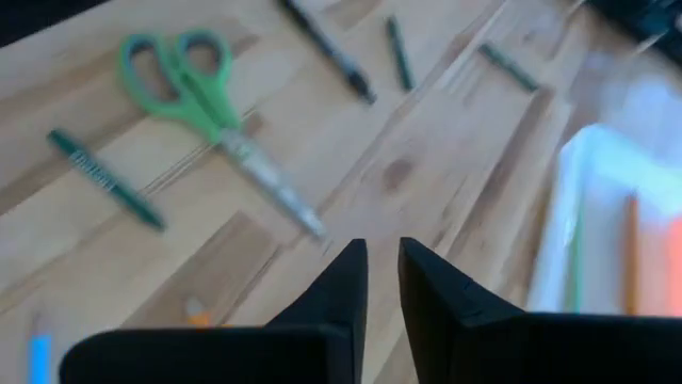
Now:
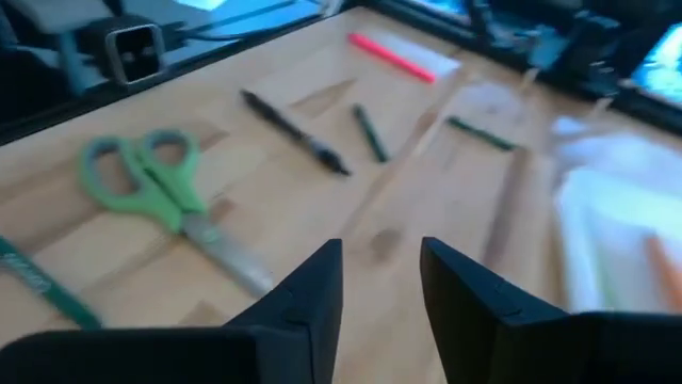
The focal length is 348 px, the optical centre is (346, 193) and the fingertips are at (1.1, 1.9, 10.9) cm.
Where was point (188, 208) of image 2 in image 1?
[224, 123]
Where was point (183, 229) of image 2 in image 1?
[220, 144]
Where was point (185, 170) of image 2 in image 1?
[220, 81]
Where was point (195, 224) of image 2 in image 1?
[231, 140]
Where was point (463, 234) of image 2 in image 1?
[468, 173]
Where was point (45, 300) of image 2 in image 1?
[111, 196]
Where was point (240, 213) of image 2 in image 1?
[271, 131]
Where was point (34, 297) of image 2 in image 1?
[101, 192]
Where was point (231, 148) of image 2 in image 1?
[263, 56]
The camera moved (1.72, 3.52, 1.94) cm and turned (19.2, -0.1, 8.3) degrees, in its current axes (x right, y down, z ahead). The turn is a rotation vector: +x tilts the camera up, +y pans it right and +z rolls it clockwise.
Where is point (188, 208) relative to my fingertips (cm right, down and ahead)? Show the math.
Same point in image 1: (224, 123)
Lens distortion: small
With the camera's turn undone = (224, 123) rotated by (-19.2, 0.1, -8.3) degrees = (225, 259)
Parallax in y = 259 - 208 = 51 px
Pixels from centre = 259 - 193 = 66 px
Depth = (focal length × move down - pixels from centre × move ahead) / parallax = (348 × 3.52 - 66 × 1.94) / 51 = (1224.96 - 128.04) / 51 = 1096.92 / 51 = 21.5 cm
Right of the camera = (x - centre x) × depth / focal length = (188 - 346) × 21.5 / 348 = -9.8 cm
Down from the camera = (y - centre y) × depth / focal length = (208 - 193) × 21.5 / 348 = 0.9 cm
Offset = (right, down, depth) - fingertips = (-9.8, 0.9, 21.5) - (1.1, 1.9, 10.9) = (-10.9, -1.0, 10.6) cm
Between the fingers? no
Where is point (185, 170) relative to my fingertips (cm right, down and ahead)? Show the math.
Same point in image 1: (220, 81)
Lens distortion: small
With the camera's turn undone = (220, 81) rotated by (-19.2, 0.1, -8.3) degrees = (220, 219)
Parallax in y = 219 - 170 = 49 px
Pixels from centre = 219 - 193 = 26 px
Depth = (focal length × move down - pixels from centre × move ahead) / parallax = (348 × 3.52 - 26 × 1.94) / 49 = (1224.96 - 50.44) / 49 = 1174.52 / 49 = 24.0 cm
Right of the camera = (x - centre x) × depth / focal length = (185 - 346) × 24.0 / 348 = -11.1 cm
Down from the camera = (y - centre y) × depth / focal length = (170 - 193) × 24.0 / 348 = -1.6 cm
Offset = (right, down, depth) - fingertips = (-11.1, -1.6, 24.0) - (1.1, 1.9, 10.9) = (-12.2, -3.5, 13.1) cm
Between the fingers? no
